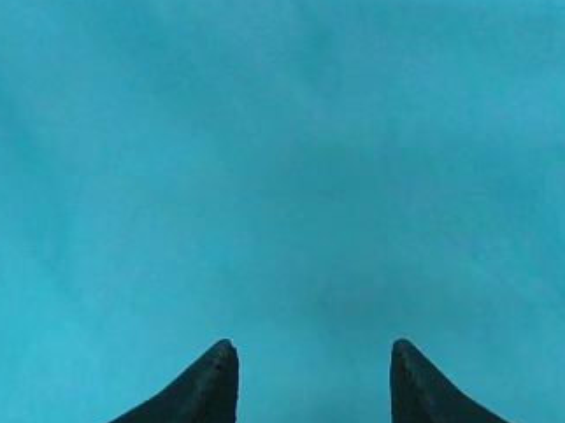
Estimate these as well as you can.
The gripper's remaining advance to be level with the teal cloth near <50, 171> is 88 millimeters.
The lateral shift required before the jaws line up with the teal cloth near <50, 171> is 88 millimeters to the left.
